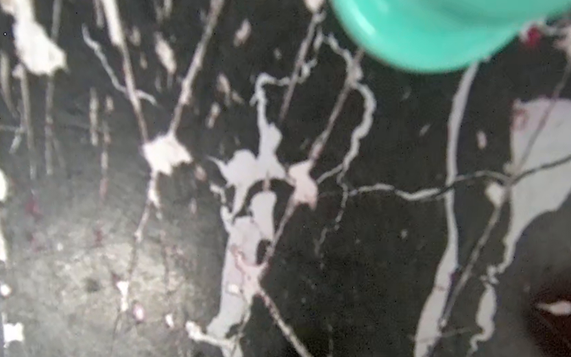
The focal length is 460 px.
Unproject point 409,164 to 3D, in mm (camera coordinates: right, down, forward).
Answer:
(20, -2, 74)

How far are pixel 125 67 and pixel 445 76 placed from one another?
0.049 meters

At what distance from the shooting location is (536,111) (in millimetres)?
71

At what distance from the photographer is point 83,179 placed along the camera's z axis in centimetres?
7.9

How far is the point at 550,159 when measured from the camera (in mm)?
73

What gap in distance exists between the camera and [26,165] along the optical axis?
80 mm

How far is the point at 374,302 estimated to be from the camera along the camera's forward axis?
81mm

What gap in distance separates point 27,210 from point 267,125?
4.4 centimetres

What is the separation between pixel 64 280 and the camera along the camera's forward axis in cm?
8.4

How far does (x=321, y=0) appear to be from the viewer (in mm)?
70

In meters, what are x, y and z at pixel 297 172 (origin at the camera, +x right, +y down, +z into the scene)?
(0.002, -0.001, 0.076)

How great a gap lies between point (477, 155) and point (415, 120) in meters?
0.012

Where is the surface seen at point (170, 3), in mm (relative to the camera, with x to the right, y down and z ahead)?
(-17, -24, 72)

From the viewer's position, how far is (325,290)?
0.081 m

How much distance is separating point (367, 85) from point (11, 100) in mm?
56

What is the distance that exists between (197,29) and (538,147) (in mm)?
56

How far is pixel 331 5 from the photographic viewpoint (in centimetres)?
7.0
